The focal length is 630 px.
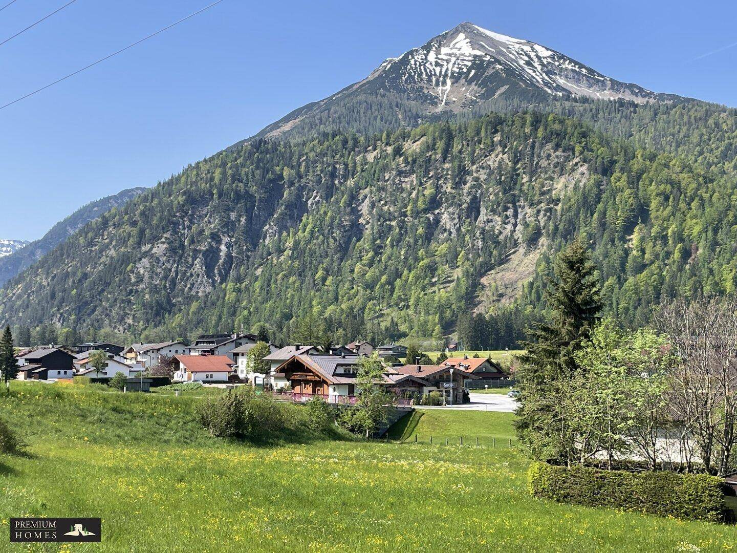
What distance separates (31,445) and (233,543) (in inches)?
802

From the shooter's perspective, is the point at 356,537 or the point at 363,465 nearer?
the point at 356,537

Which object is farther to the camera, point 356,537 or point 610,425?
point 610,425

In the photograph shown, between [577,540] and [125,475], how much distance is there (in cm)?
1576

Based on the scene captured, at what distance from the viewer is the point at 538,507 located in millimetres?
22422

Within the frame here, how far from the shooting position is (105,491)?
19.8 m

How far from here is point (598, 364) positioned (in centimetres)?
3109

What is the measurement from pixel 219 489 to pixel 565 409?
17.7m

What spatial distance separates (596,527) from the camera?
1933 cm

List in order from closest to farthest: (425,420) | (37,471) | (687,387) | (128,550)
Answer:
(128,550) < (37,471) < (687,387) < (425,420)

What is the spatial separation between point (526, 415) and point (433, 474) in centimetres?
1320

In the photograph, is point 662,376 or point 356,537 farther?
point 662,376

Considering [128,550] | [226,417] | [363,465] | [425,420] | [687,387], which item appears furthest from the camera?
[425,420]

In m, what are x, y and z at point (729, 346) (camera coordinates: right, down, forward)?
(15.78, 3.08, 27.62)

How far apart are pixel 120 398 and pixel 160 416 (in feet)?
12.8

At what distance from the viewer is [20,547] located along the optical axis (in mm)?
13211

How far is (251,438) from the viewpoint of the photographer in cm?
4469

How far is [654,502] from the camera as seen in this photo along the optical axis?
888 inches

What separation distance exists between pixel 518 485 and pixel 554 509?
20.5 feet

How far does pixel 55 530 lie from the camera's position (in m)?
14.8

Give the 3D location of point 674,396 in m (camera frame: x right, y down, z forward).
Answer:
(13.64, 5.35, 28.19)

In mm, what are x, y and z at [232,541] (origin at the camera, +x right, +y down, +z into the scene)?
(-3320, 6459, 15383)

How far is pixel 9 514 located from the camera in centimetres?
1541
